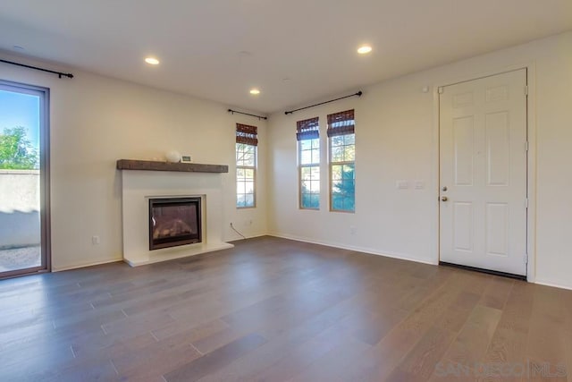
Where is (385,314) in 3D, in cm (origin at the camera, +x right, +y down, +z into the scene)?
(84, 104, 243)

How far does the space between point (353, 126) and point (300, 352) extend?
3.74m

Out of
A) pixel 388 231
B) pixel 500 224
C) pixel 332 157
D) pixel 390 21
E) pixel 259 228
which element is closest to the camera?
pixel 390 21

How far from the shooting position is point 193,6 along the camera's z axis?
8.37ft

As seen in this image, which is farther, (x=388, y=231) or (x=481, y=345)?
(x=388, y=231)

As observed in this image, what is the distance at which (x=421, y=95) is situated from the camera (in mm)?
4020

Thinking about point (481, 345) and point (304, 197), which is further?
point (304, 197)

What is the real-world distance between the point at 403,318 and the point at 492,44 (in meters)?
3.14

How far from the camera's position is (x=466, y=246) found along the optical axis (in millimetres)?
3689

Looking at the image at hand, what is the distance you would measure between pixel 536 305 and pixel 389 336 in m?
1.60

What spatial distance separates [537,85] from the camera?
10.4 feet

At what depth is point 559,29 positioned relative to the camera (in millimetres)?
2947

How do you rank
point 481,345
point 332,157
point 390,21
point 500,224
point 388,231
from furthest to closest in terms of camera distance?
point 332,157
point 388,231
point 500,224
point 390,21
point 481,345

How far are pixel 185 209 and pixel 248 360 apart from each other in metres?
3.42

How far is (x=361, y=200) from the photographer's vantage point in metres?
4.73

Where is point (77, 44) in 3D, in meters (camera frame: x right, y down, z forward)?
(-2.31, -1.62, 3.18)

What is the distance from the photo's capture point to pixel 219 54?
3.45 metres

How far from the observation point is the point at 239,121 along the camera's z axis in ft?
19.0

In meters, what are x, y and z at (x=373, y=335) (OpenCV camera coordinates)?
(0.64, 1.05, 2.10)

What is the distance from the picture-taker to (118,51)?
3.35 m

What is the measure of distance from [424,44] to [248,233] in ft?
14.5

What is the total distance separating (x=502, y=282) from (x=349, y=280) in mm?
1698

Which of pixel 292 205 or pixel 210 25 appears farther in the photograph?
pixel 292 205
